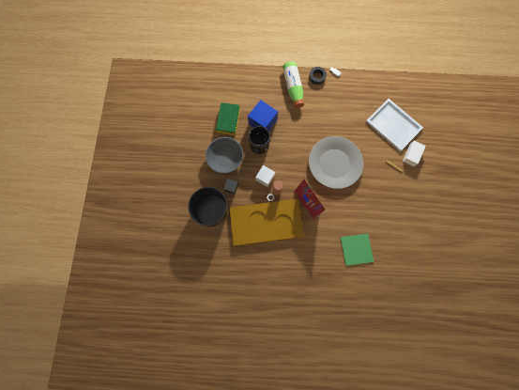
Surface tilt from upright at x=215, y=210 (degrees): 90°
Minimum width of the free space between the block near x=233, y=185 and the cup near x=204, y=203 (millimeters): 16 mm
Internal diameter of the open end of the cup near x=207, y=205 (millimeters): 93 mm
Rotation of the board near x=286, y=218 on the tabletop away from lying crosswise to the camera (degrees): 7°
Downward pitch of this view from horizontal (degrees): 79°
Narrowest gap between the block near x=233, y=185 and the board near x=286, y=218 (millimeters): 37 mm
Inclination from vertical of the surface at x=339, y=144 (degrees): 63°
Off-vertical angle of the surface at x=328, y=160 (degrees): 90°
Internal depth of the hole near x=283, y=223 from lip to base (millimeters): 5 mm
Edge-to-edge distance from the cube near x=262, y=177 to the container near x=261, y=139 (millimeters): 43 mm
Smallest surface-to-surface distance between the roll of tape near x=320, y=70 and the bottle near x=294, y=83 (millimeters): 32 mm
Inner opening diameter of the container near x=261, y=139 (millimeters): 53 mm
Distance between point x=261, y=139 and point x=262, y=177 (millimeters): 126 mm
